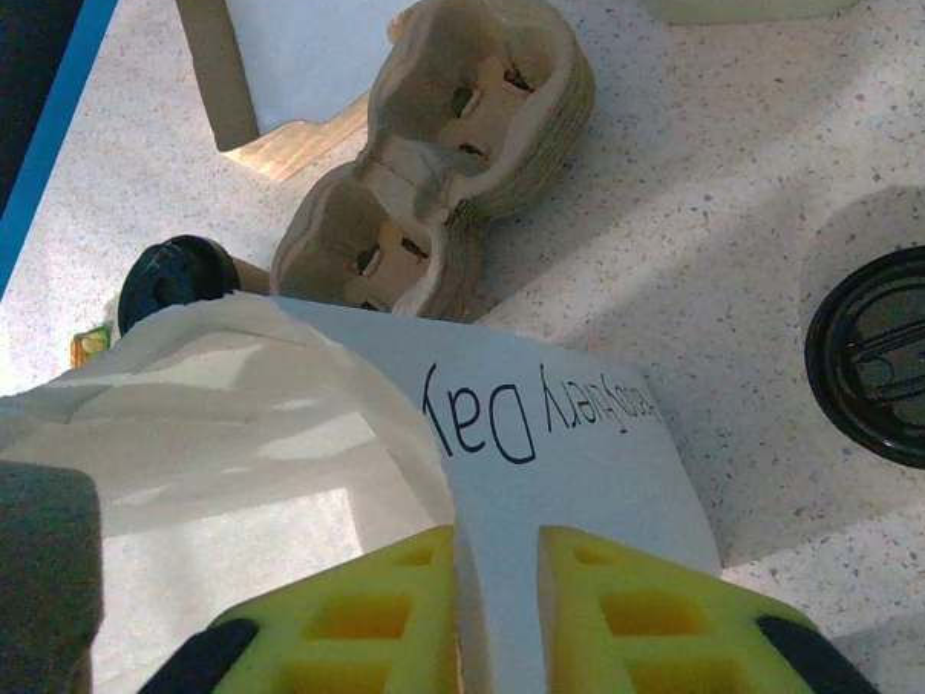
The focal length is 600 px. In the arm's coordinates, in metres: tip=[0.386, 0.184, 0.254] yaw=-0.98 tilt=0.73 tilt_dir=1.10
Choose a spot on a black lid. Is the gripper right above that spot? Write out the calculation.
Black lid: pixel (904, 354)
Spot straight below the gripper: (687, 467)
Offset right in the image ≈ 0.096 m
Offset up in the image ≈ 0.049 m
Image right, in the arm's axes = (cos(yaw), sin(yaw)) = (cos(-0.98), sin(-0.98)) = (0.557, -0.830)
Image up, in the arm's axes = (-sin(yaw), cos(yaw)) = (0.830, 0.557)
Move = offset right · image right + offset up · image up = 0.096 · (0.557, -0.830) + 0.049 · (0.830, 0.557) = (0.094, -0.052) m
Goal = tip + move = (0.386, 0.184) + (0.094, -0.052) = (0.480, 0.132) m
Length of the move = √(0.094² + (-0.052)²) = 0.107 m
Lined up (within 0.02 m)? 0.107 ≥ 0.02, so no
